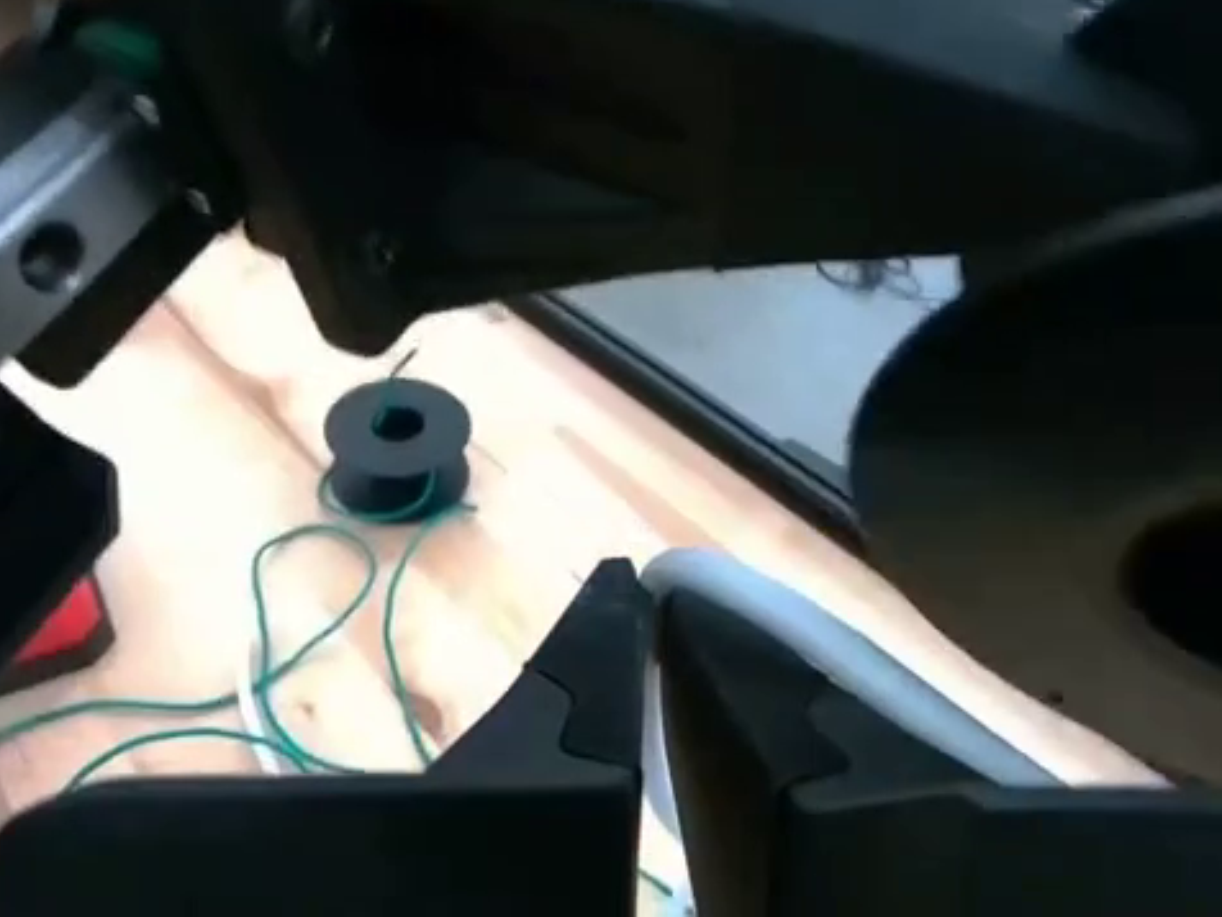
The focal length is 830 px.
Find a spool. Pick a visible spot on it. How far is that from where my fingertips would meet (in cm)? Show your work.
Where the fingertips would meet: at (654, 600), depth ≈ 10.9 cm
Spool: at (396, 425), depth ≈ 39.8 cm
Ahead = object depth - fingertip depth = 39.8 - 10.9 = 28.9 cm
Right of the fingertips ≈ -9.6 cm
Down from the fingertips ≈ -3.5 cm
Total distance = sqrt(ahead^2 + right^2 + down^2) = sqrt(28.9^2 + (-9.6)^2 + (-3.5)^2) = 30.7 cm
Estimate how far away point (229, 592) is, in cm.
34.6
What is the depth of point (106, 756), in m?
0.285
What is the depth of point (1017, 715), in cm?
35.8
